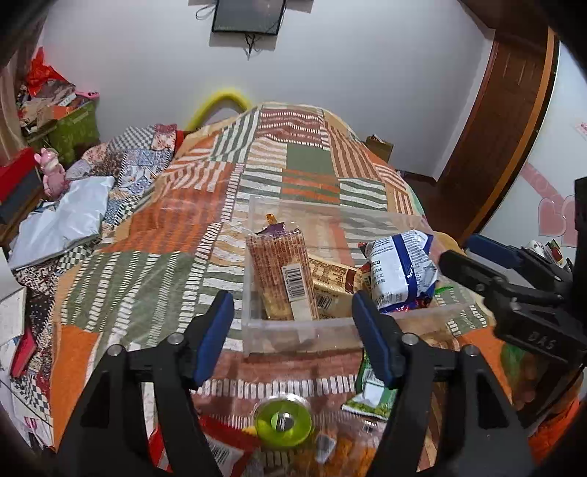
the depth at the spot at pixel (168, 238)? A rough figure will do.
~28 cm
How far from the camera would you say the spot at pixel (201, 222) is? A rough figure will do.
~32 cm
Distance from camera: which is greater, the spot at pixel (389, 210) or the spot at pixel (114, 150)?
The spot at pixel (114, 150)
